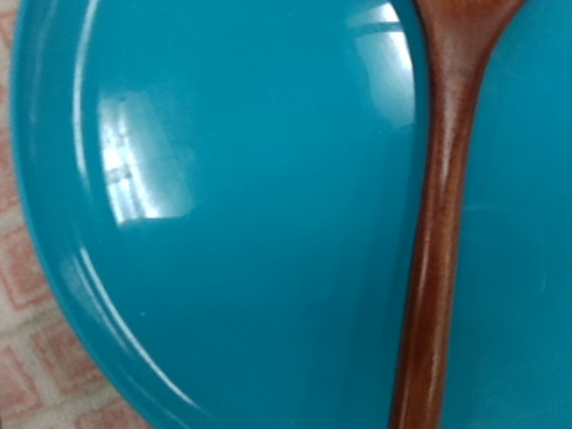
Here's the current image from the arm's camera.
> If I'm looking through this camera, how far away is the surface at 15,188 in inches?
4.9
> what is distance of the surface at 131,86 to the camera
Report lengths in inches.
4.5
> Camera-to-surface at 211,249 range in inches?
4.6
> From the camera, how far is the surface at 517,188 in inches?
4.6
